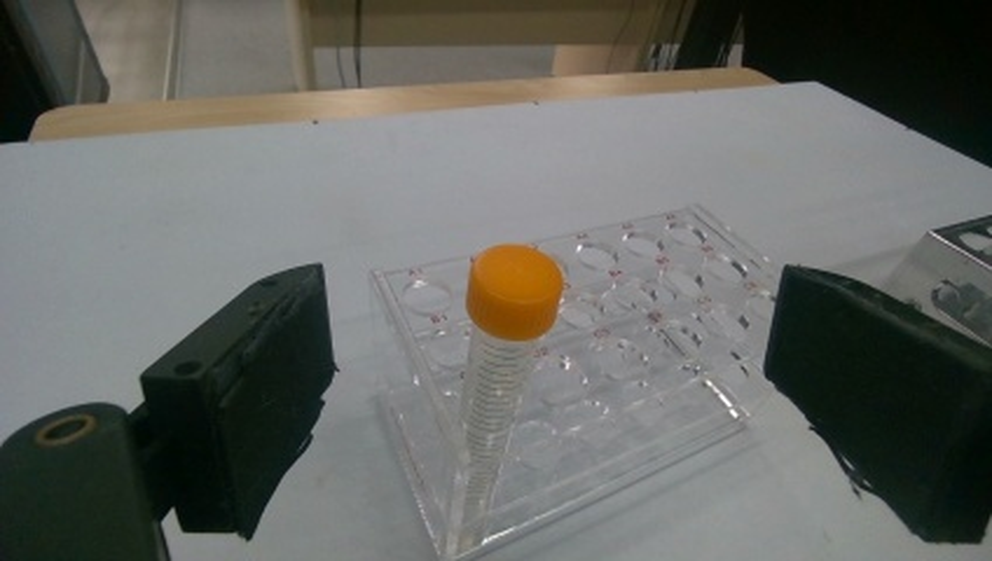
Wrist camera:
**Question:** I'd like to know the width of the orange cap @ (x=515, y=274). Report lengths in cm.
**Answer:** Around 2.0 cm

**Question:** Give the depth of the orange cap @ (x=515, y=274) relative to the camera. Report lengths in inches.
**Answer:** Around 4.4 in

